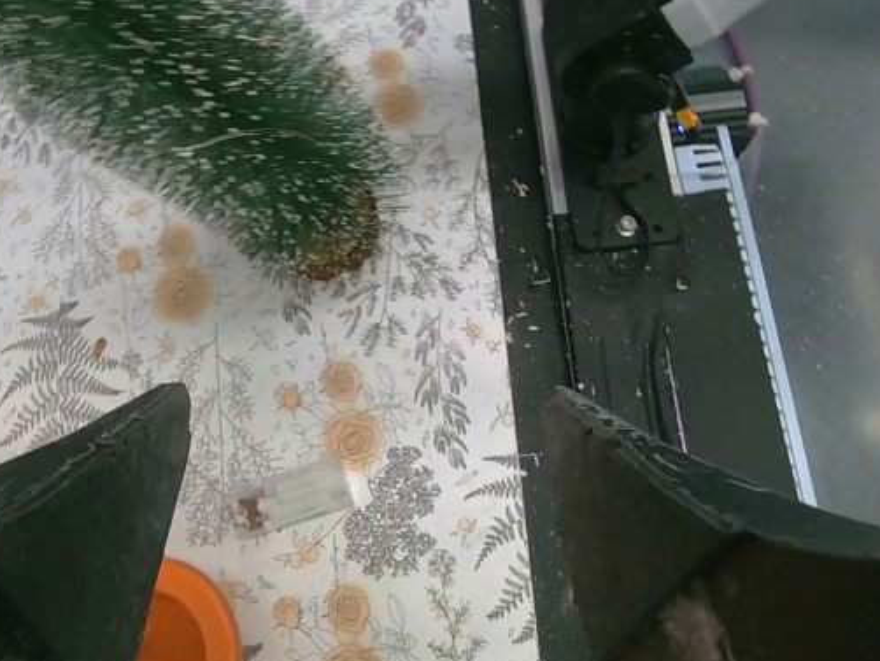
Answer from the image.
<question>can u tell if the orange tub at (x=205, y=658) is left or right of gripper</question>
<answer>left</answer>
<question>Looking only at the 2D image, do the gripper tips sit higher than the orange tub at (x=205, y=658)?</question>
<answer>yes</answer>
